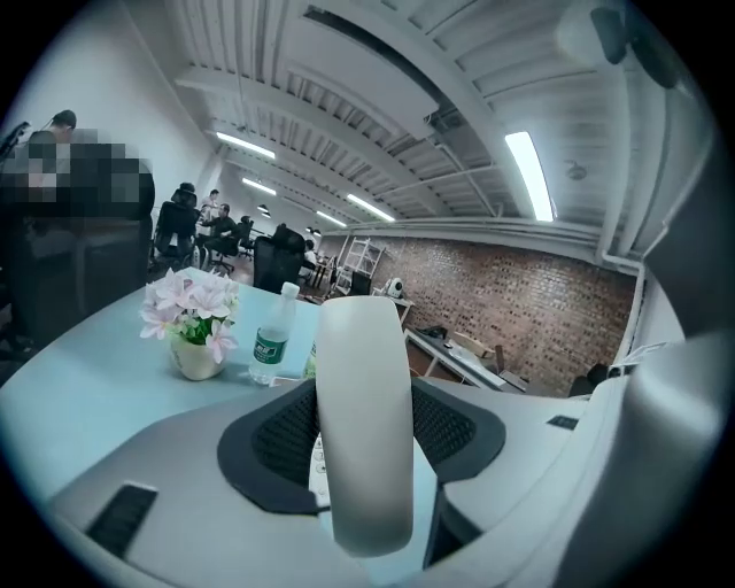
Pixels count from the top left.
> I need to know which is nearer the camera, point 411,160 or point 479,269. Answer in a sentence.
Between point 479,269 and point 411,160, the nearer to the camera turns out to be point 411,160.
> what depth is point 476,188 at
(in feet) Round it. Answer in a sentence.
The distance between the camera and point 476,188 comes out to 6 feet.
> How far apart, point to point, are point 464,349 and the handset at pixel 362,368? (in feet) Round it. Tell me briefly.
Straight-line distance, point 464,349 to the handset at pixel 362,368: 6 feet.
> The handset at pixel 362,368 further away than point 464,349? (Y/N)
N
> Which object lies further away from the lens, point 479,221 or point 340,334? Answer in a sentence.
Between point 479,221 and point 340,334, the greater distance from the camera belongs to point 479,221.
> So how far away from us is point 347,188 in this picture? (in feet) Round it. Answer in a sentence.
Looking through the camera, point 347,188 is about 13 feet away.
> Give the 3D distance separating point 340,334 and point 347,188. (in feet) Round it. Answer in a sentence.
Between point 340,334 and point 347,188, the distance is 16 feet.
